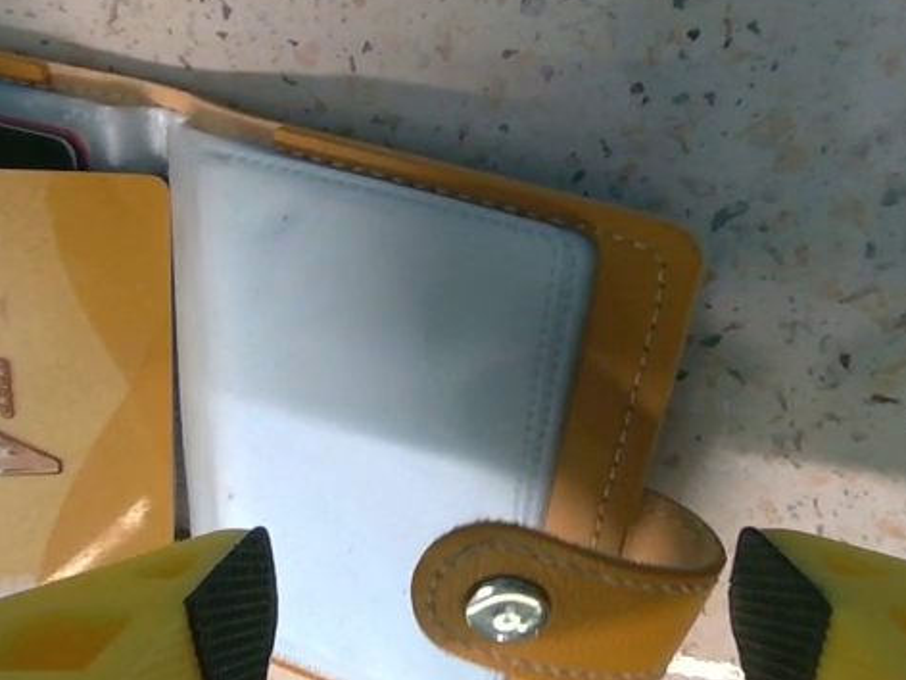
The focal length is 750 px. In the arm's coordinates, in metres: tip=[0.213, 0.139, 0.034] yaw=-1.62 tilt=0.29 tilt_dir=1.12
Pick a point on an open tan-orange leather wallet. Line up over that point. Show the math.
Open tan-orange leather wallet: pixel (643, 358)
Spot straight below the gripper: (503, 567)
Offset right in the picture ≈ 0.014 m
Offset up in the picture ≈ 0.023 m
Picture right, in the arm's axes = (cos(yaw), sin(yaw)) = (cos(-1.62), sin(-1.62)) = (-0.049, -0.999)
Picture up, in the arm's axes = (-sin(yaw), cos(yaw)) = (0.999, -0.049)
Move = offset right × picture right + offset up × picture up = 0.014 × (-0.049, -0.999) + 0.023 × (0.999, -0.049) = (0.022, -0.015) m
New position = tip + move = (0.213, 0.139) + (0.022, -0.015) = (0.235, 0.124) m
Distance to move = √(0.022² + (-0.015)²) = 0.027 m
Lined up to begin with (within 0.02 m)? 0.027 ≥ 0.02, so no
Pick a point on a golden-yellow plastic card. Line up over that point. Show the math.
Golden-yellow plastic card: pixel (20, 396)
Spot straight below the gripper: (503, 567)
Offset right in the picture ≈ -0.078 m
Offset up in the picture ≈ 0.011 m
Picture right, in the arm's axes = (cos(yaw), sin(yaw)) = (cos(-1.62), sin(-1.62)) = (-0.049, -0.999)
Picture up, in the arm's axes = (-sin(yaw), cos(yaw)) = (0.999, -0.049)
Move = offset right × picture right + offset up × picture up = -0.078 × (-0.049, -0.999) + 0.011 × (0.999, -0.049) = (0.015, 0.077) m
New position = tip + move = (0.213, 0.139) + (0.015, 0.077) = (0.228, 0.216) m
Distance to move = √(0.015² + 0.077²) = 0.078 m
Lined up to begin with (within 0.02 m)? 0.078 ≥ 0.02, so no
